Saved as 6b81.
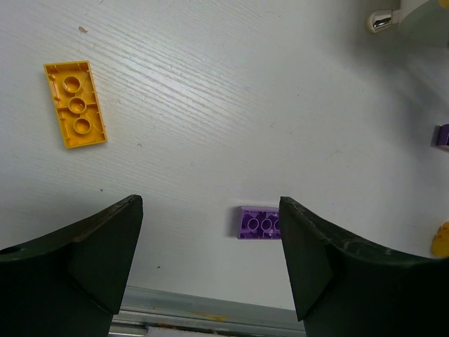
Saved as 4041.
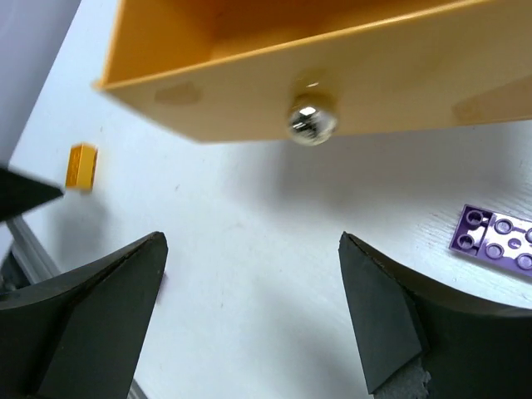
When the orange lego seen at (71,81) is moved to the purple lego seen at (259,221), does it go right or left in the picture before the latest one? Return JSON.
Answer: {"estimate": "right"}
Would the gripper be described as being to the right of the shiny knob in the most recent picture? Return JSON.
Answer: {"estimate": false}
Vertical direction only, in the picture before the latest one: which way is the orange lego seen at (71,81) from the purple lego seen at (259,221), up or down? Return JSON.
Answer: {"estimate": "up"}
